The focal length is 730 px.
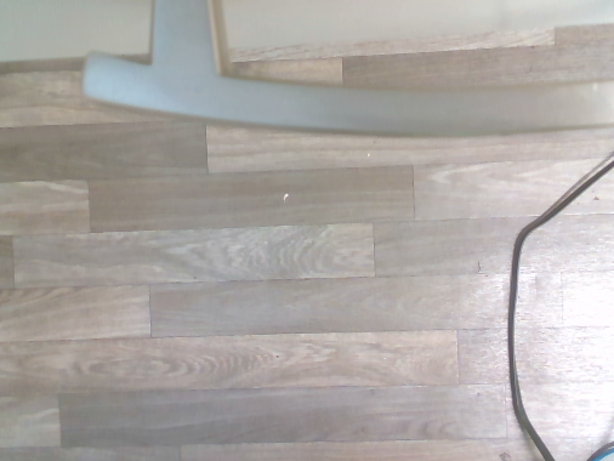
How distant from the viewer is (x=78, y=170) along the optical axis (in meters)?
0.883

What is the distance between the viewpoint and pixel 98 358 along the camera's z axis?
898 mm

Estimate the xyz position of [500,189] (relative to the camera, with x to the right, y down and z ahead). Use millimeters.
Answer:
(224, -47, 856)

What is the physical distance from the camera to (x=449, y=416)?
87.8cm

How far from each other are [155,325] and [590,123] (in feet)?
2.702

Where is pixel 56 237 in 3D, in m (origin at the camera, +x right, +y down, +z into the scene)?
(-0.303, 0.008, 0.890)

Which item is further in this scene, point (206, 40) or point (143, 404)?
point (143, 404)

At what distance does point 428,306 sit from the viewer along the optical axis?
2.855 feet

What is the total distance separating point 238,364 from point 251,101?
2.632ft

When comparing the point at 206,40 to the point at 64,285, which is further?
the point at 64,285

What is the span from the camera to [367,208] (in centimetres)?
86.6

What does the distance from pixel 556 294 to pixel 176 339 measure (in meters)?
0.449

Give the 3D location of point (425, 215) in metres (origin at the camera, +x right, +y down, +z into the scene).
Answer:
(0.138, -0.018, 0.863)

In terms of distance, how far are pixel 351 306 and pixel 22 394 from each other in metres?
0.415

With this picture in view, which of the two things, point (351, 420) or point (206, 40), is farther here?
point (351, 420)

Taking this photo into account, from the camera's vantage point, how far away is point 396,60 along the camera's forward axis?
2.807 feet

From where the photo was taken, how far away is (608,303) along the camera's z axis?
2.813 feet

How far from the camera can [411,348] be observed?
875 millimetres

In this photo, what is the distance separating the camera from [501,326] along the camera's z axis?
2.843 ft

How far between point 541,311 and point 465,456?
0.192m

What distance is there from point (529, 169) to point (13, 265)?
2.045ft
